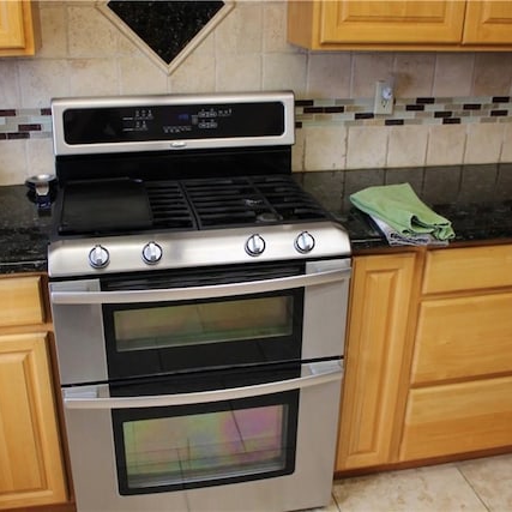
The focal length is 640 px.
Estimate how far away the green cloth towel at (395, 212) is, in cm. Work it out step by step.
Edges: (367, 187), (452, 239)
Physical span ≈ 25.8 cm
Span in the image = √((452 - 367)² + (239 - 187)²) = 100 px
Depth = focal length · physical span / span in the image = 640 · 25.8 / 100 = 165.1 cm
